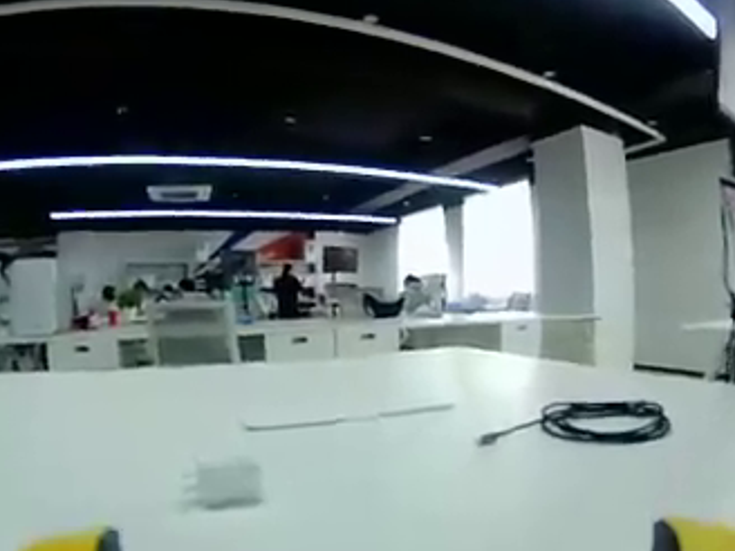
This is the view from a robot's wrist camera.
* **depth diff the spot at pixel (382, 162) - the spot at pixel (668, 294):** 1.1 m.
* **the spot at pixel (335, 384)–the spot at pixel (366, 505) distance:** 0.5 m.
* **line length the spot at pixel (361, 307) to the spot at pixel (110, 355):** 2.0 m.
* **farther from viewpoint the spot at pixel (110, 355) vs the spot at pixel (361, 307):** The spot at pixel (361, 307).
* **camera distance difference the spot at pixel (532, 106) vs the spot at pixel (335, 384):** 3.3 m.
